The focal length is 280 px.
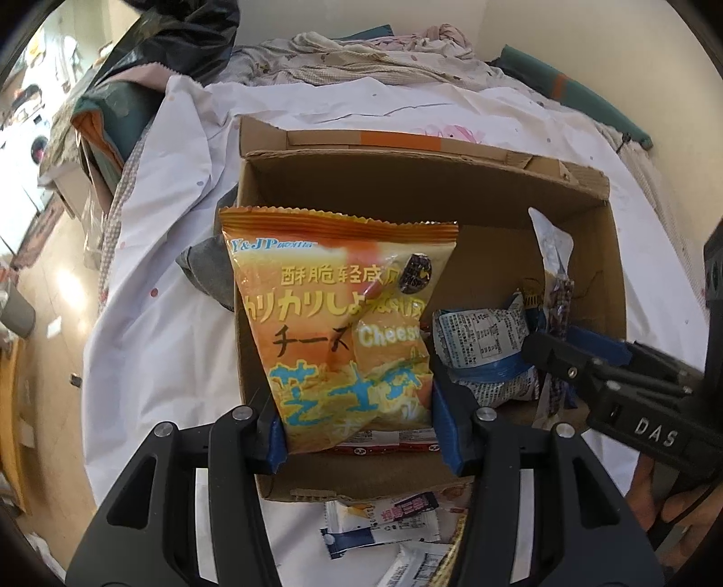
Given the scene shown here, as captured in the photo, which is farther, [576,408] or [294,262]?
[576,408]

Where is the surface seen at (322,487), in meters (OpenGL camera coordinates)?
(-0.022, -0.106, -0.120)

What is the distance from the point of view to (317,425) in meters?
0.078

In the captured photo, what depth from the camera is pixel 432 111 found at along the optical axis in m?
0.516

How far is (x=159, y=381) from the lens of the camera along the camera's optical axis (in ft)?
0.655

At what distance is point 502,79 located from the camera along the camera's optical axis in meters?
0.717

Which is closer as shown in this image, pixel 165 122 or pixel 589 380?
pixel 589 380

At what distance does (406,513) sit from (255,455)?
16.9cm

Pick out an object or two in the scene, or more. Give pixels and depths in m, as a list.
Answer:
- sheet (171, 316): 0.233 m
- dark grey cloth (208, 270): 0.226 m
- open cardboard box (406, 180): 0.163 m
- white-and-blue packet (483, 342): 0.187 m
- orange cheese snack bag (343, 334): 0.081 m

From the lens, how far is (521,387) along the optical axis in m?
0.181

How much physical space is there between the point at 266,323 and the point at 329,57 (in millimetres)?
982

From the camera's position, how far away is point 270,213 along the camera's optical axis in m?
0.086

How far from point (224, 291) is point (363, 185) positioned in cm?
15.0

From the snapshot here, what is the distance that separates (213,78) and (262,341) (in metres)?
0.700

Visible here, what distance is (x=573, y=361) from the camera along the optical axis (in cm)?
10.6

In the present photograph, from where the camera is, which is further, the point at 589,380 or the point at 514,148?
the point at 514,148

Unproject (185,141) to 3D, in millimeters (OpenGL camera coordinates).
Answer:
(-266, 222, -311)

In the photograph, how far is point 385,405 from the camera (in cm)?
8.2
